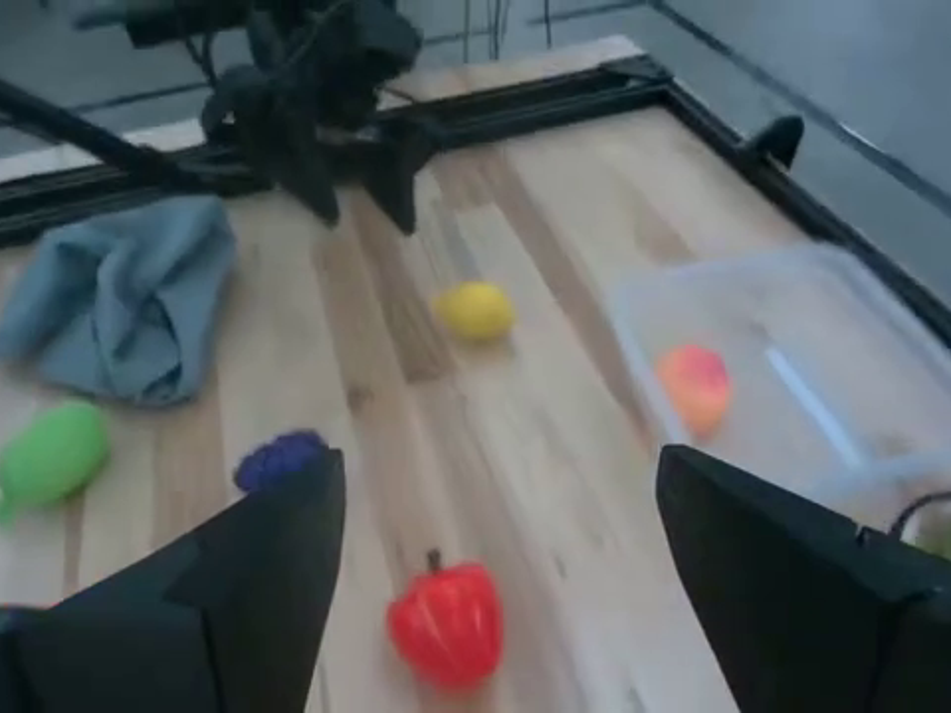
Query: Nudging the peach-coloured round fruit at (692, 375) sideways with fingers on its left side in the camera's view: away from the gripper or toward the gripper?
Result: away from the gripper
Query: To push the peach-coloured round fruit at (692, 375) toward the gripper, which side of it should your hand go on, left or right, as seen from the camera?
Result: right
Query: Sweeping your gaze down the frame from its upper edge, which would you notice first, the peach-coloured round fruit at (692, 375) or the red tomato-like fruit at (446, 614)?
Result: the peach-coloured round fruit
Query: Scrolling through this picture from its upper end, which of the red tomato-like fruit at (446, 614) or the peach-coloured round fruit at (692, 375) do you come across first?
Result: the peach-coloured round fruit
